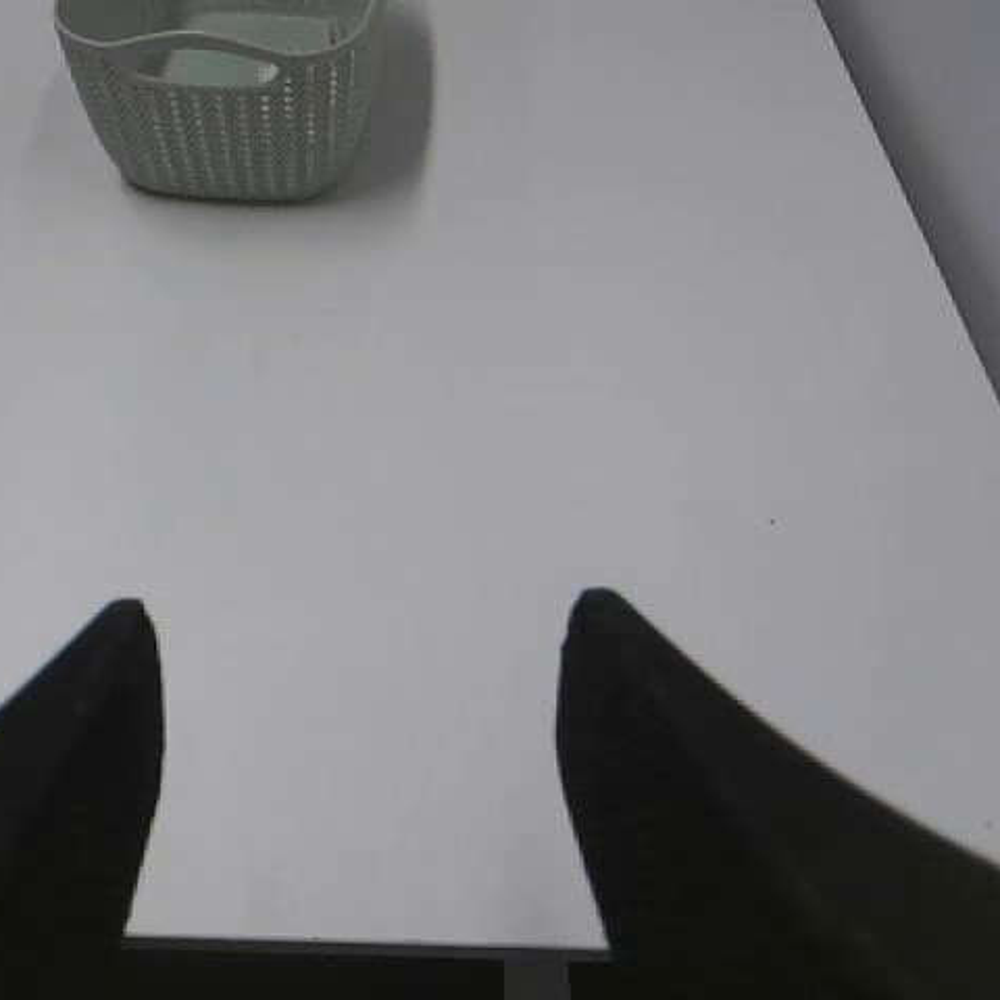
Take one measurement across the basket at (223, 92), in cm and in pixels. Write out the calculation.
Actual size ≈ 13.6 cm
Edges: (82, 102), (371, 102)
Size in the image = 371 - 82 = 289 px
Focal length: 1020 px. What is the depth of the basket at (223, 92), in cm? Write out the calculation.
Depth = focal length × actual size / size in the image = 1020 × 13.6 / 289 = 48.0 cm
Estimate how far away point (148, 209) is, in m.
0.510
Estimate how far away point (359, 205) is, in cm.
51.4
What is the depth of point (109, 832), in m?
0.099
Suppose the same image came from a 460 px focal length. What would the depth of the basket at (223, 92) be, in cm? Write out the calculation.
Depth = focal length × actual size / size in the image = 460 × 13.6 / 289 = 21.6 cm
